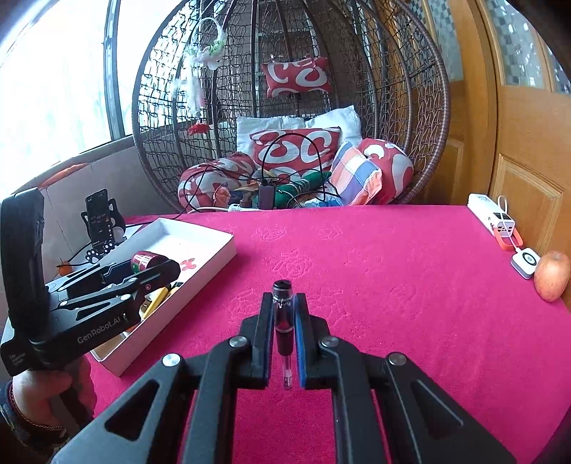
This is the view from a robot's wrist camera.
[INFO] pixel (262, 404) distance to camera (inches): 7
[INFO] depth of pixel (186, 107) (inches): 29
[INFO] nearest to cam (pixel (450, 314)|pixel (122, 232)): pixel (450, 314)
